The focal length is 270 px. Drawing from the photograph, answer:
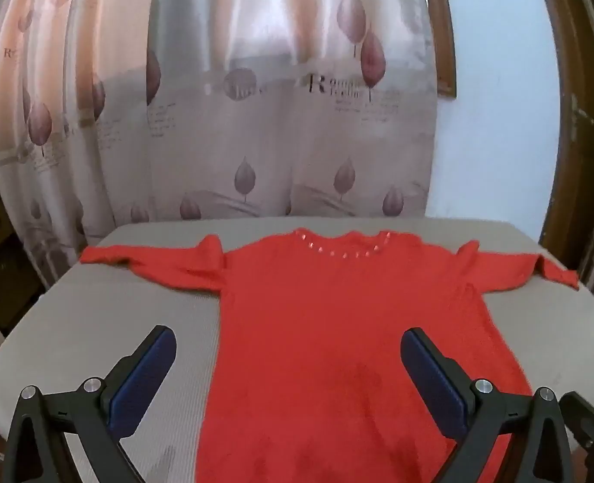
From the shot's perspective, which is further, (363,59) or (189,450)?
(363,59)

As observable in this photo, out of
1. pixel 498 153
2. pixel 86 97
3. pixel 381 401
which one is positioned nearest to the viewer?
pixel 381 401

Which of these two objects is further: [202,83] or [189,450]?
[202,83]

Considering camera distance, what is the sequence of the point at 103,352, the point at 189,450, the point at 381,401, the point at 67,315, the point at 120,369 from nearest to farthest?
the point at 120,369, the point at 189,450, the point at 381,401, the point at 103,352, the point at 67,315

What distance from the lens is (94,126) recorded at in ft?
1.58

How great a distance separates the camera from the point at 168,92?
0.47 metres

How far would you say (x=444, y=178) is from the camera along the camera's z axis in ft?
1.98

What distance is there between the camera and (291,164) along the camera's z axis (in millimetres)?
585

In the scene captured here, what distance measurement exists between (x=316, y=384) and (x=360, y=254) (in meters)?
0.27

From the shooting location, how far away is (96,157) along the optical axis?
0.53m

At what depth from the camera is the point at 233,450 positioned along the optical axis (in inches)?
6.63

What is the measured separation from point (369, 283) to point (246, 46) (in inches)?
21.30

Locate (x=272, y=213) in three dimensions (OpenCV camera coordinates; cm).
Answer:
(-6.0, -6.8, 65.0)

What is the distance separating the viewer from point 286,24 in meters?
0.43

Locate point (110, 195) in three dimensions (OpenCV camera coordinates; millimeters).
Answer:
(-506, -131, 589)

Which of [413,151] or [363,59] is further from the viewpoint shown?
[413,151]

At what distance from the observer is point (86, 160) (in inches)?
20.53

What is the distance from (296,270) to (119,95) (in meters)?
0.57

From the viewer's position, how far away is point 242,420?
19.7 centimetres

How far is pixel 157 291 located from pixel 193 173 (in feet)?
1.06

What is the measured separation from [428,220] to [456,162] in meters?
0.17

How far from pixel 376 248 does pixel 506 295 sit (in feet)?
0.86

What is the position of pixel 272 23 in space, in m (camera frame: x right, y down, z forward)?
(-0.048, -0.480, 0.434)
